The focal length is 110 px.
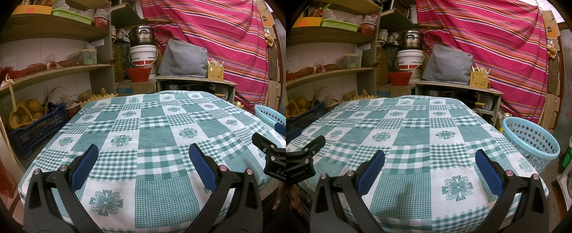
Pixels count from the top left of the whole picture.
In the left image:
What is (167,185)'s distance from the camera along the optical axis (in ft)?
0.426

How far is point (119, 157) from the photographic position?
0.192 metres

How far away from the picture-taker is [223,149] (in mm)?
175

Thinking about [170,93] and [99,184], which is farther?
[170,93]

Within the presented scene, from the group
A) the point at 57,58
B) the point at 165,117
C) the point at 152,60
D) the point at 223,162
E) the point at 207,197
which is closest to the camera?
the point at 207,197

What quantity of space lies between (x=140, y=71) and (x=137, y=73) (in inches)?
1.40

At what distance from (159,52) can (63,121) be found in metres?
1.178

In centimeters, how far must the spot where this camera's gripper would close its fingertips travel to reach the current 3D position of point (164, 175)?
7.0

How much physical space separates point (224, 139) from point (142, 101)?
0.379 metres

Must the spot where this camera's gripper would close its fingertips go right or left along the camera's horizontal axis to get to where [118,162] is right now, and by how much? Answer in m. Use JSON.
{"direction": "left", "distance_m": 0.043}

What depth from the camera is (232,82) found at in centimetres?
71.5

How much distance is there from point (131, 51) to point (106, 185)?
119.1 centimetres

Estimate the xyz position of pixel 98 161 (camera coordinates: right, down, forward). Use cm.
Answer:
(-8.4, 8.8, 18.0)

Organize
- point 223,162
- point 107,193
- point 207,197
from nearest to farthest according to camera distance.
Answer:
point 207,197 < point 107,193 < point 223,162

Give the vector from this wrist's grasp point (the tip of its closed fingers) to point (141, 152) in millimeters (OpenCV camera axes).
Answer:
(-3, 38, 72)

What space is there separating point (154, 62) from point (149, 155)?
1.092 m

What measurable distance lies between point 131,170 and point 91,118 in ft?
0.911

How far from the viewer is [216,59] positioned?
0.936 metres

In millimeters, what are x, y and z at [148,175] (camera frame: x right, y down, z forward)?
(9, 94, 151)

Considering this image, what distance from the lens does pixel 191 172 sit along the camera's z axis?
0.144 meters

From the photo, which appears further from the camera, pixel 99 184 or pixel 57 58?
pixel 57 58

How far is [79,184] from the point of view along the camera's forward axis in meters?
0.059

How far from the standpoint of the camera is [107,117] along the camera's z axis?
0.369 meters

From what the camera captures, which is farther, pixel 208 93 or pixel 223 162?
pixel 208 93

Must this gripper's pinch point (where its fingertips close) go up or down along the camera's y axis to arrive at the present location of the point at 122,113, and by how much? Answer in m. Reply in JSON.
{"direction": "up", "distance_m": 0.039}

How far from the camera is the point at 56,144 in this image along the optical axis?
0.222 m

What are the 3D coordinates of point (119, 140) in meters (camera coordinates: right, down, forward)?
(-0.056, 0.060, 0.245)
